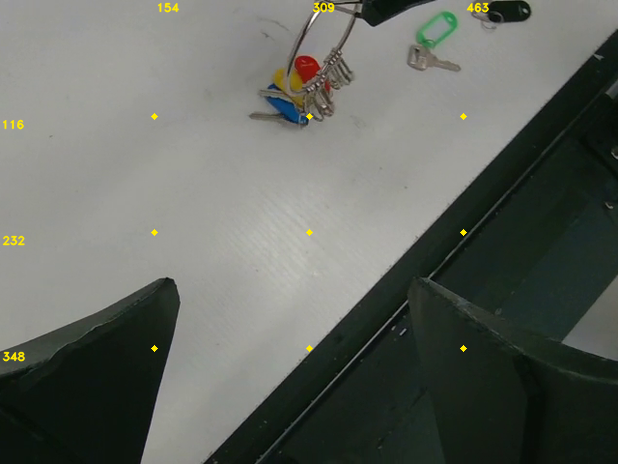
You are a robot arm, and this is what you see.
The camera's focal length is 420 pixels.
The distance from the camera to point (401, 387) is 37.1 cm.
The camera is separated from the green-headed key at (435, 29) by 41.4 cm.
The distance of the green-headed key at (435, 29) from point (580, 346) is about 33.7 cm.
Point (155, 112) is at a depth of 36.6 cm.
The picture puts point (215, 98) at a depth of 37.6 cm.
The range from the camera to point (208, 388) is 34.7 cm.
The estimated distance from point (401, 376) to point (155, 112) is 31.9 cm.
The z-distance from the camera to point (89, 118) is 35.8 cm.
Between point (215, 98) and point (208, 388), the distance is 25.2 cm.
